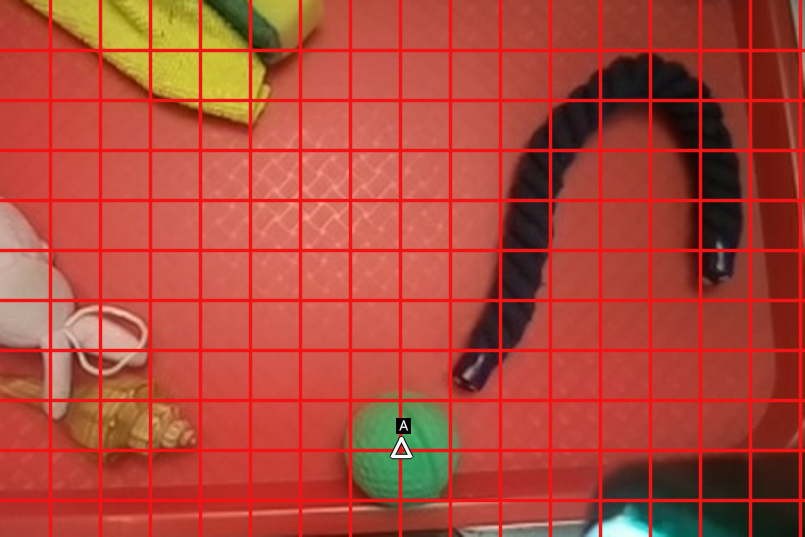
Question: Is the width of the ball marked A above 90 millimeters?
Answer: No

